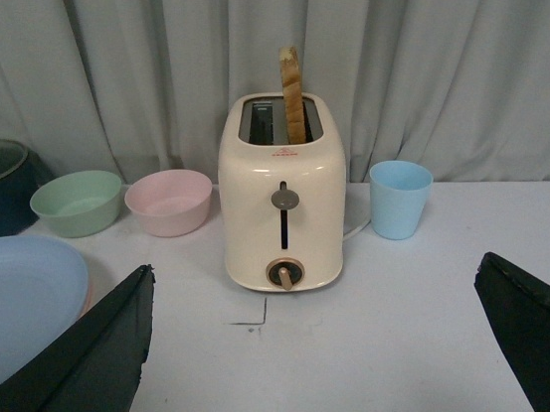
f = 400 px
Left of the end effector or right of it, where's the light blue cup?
right

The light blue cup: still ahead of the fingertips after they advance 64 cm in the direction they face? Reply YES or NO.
NO

